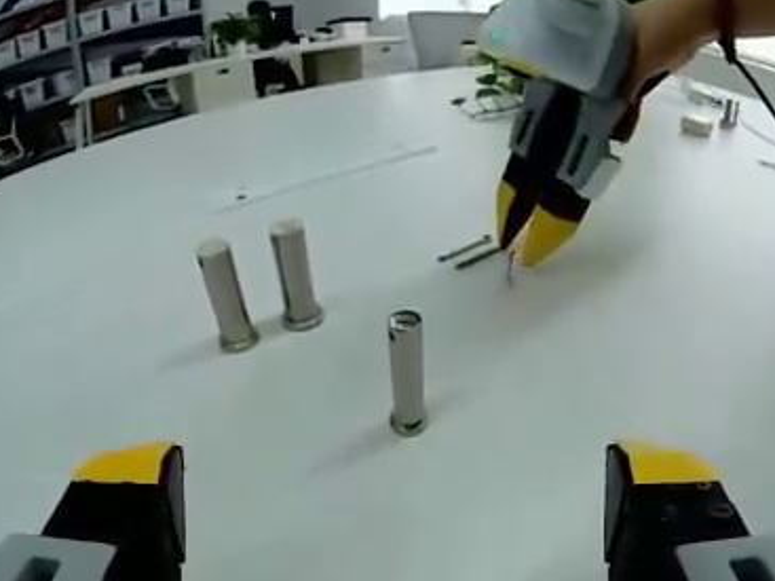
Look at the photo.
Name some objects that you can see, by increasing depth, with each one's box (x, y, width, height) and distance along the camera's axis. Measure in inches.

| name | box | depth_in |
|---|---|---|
| silver metal cylinder | [386, 311, 41, 126] | 6.6 |
| silver metal cylinder | [270, 220, 53, 112] | 9.4 |
| silver metal cylinder | [196, 237, 64, 116] | 9.8 |
| gray chair | [408, 11, 78, 59] | 62.5 |
| white desk | [70, 36, 335, 112] | 127.0 |
| white storage bin | [42, 21, 26, 28] | 132.8 |
| white storage bin | [78, 8, 28, 28] | 139.3 |
| white storage bin | [106, 2, 27, 28] | 146.1 |
| white storage bin | [87, 57, 25, 30] | 150.5 |

